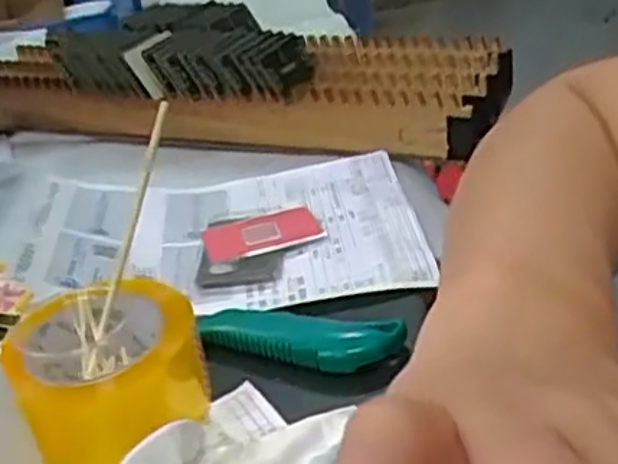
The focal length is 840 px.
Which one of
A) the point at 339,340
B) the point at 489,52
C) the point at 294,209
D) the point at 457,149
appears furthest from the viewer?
the point at 489,52

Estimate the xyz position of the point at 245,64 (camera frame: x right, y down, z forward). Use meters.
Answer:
(-0.055, -0.146, 0.727)

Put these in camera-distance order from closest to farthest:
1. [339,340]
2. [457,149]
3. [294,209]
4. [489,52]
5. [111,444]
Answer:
[111,444], [339,340], [294,209], [457,149], [489,52]

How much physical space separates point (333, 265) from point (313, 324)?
2.94 inches

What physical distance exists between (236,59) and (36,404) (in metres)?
0.397

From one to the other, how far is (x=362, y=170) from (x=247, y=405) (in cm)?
27.7

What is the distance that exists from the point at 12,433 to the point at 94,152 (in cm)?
47.0

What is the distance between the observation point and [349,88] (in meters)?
0.741

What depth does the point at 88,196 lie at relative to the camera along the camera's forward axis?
666mm

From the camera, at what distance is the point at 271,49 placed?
2.453 ft

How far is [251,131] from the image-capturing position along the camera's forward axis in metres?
0.763

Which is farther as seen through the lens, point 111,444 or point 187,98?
point 187,98

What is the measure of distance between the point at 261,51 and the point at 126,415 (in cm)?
40.5

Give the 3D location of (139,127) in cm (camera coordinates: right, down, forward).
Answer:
(-16.4, -10.1, 80.2)

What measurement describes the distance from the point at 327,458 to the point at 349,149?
38.3 centimetres

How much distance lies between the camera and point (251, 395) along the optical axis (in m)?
0.474

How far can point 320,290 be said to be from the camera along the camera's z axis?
1.808ft

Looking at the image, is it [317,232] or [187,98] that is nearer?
[317,232]

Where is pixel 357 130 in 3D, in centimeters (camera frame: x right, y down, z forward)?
(4.3, -8.9, 73.7)

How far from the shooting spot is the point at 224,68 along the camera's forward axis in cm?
73.0

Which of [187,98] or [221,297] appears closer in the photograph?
[221,297]

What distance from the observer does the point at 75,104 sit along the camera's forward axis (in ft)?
2.598

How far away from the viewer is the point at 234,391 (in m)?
0.482
